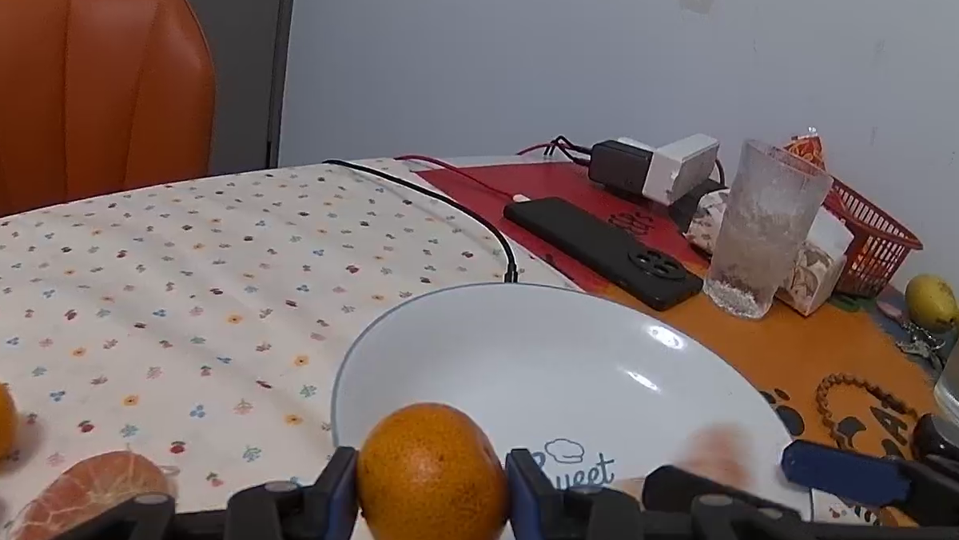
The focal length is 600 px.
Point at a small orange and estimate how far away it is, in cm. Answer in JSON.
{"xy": [427, 470], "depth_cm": 12.6}
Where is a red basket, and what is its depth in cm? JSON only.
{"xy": [881, 246], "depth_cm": 48.0}
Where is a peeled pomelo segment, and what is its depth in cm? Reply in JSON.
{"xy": [94, 485], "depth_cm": 18.6}
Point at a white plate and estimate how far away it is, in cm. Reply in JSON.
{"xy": [583, 380], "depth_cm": 30.0}
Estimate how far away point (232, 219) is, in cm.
41.4
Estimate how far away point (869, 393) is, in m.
0.369
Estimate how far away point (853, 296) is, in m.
0.525
